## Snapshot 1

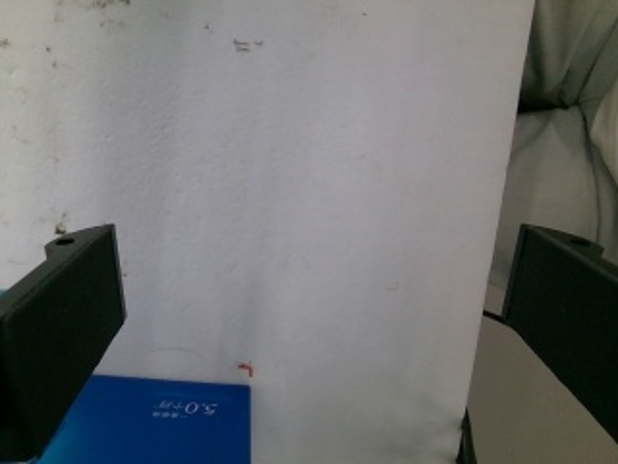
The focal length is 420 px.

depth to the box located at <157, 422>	21.0 centimeters.
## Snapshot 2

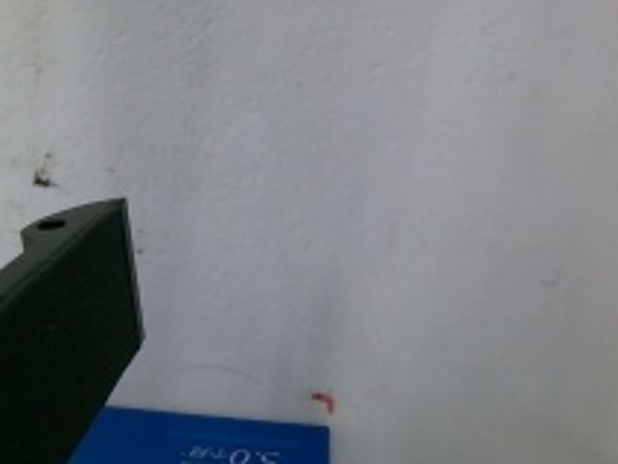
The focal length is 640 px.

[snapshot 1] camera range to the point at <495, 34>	24.6 centimeters.
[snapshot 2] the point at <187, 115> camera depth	23.5 centimeters.
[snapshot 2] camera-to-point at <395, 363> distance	25.2 centimeters.
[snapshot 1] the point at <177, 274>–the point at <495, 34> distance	22.9 centimeters.
